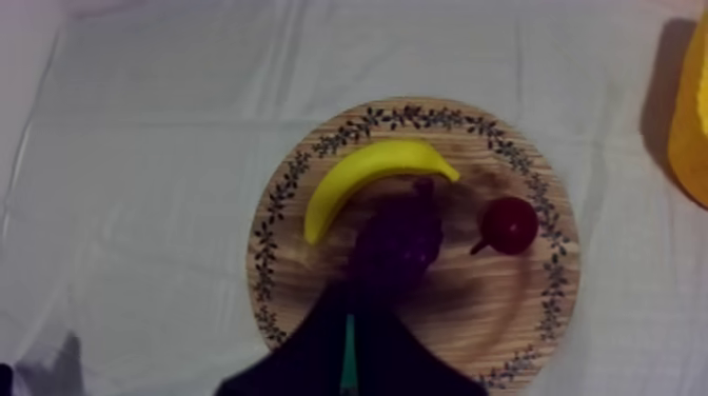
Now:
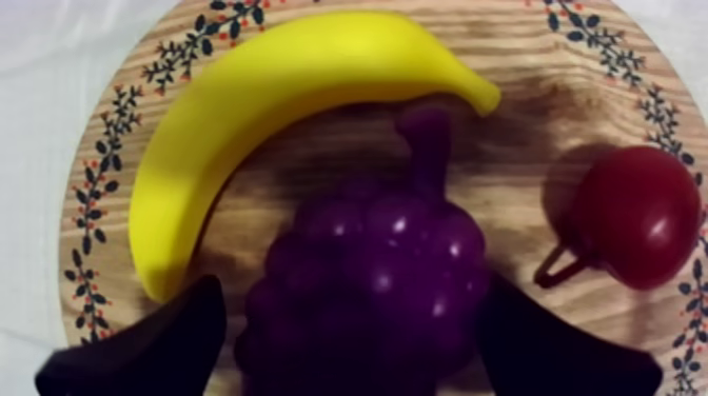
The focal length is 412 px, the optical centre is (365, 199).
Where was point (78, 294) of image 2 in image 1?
[260, 243]
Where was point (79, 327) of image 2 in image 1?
[256, 259]
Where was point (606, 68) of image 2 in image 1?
[511, 165]
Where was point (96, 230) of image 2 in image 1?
[278, 213]
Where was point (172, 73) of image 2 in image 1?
[326, 150]
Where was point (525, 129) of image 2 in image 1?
[471, 190]
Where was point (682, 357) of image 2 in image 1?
[547, 303]
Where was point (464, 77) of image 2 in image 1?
[446, 168]
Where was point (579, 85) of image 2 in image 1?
[498, 173]
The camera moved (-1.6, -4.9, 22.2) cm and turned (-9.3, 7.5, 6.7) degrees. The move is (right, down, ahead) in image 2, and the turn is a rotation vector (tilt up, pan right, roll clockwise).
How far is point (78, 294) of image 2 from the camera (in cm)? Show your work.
Match in image 1: (260, 243)
Lens distortion: too large to triangulate
Estimated depth: about 15.3 cm
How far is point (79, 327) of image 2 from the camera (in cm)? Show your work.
Match in image 1: (256, 259)
Lens distortion: too large to triangulate
Estimated depth: about 15.2 cm
